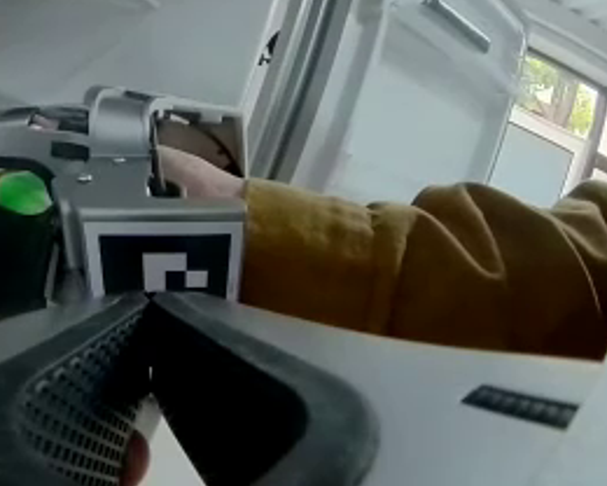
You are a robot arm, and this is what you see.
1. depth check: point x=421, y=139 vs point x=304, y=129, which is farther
point x=421, y=139
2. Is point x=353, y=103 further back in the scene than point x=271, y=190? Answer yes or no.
yes
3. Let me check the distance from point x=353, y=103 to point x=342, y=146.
2.0 in
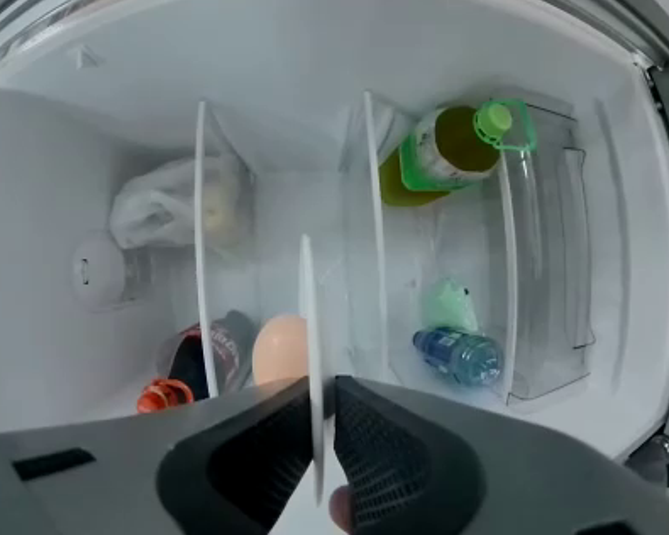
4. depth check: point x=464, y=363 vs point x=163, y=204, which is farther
point x=163, y=204
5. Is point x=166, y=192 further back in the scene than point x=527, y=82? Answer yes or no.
yes
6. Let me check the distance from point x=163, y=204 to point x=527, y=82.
21.0 in
